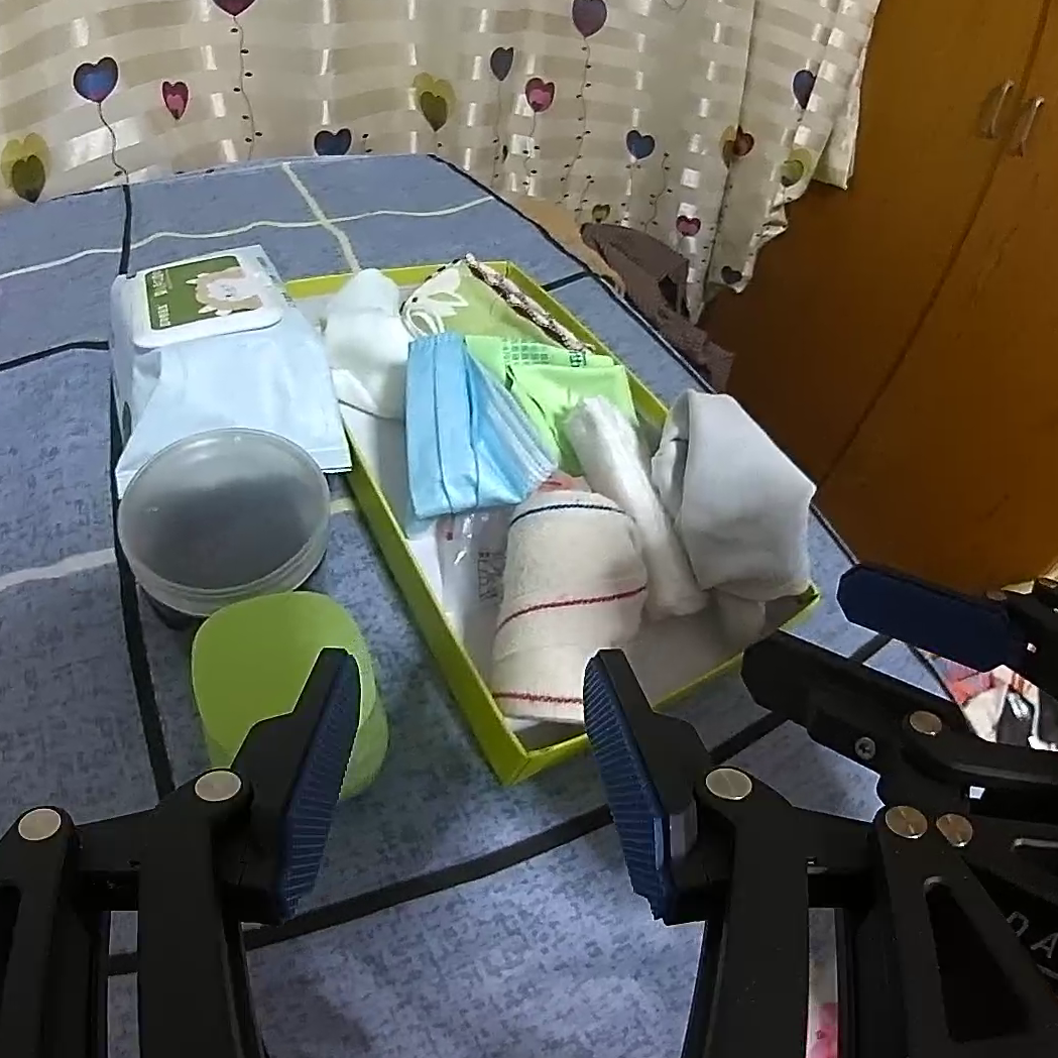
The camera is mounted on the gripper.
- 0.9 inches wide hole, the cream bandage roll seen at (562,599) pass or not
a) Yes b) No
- b
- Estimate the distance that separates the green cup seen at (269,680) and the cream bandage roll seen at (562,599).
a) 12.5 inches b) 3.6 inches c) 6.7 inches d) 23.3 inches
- b
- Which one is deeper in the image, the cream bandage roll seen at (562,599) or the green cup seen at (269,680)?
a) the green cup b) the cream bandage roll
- b
